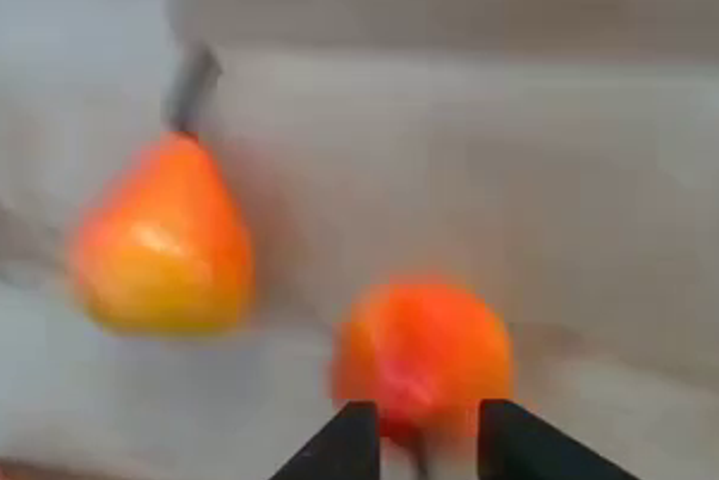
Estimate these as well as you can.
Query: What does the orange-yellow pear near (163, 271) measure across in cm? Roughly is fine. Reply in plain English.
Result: It's about 3 cm across.
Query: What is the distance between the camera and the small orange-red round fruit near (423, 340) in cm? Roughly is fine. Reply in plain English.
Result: About 13 cm from the camera.
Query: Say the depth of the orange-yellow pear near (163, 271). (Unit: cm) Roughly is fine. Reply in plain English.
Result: Looks like 12 cm.
